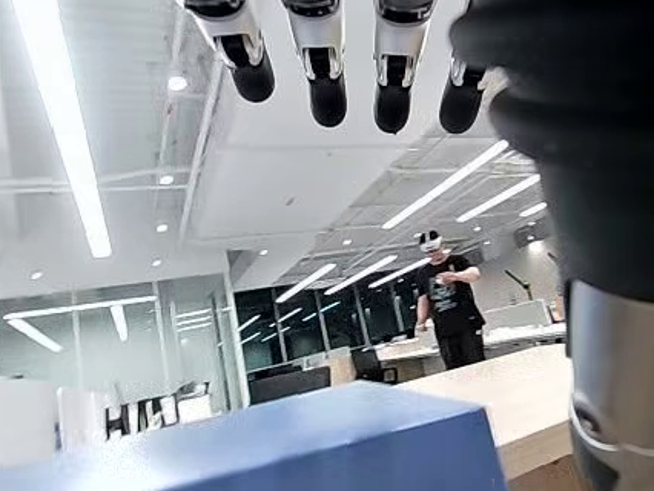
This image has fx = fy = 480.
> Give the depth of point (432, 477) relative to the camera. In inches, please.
Roughly 6.5 inches.
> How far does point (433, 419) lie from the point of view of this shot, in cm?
Estimated at 17.2 centimeters.
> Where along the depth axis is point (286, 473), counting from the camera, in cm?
I'd say 15.8 centimeters.
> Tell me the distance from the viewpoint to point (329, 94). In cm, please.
Close to 19.3 centimeters.
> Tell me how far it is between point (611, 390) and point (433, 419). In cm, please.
It's about 11.1 centimeters.
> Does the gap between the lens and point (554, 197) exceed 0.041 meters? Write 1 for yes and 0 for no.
1
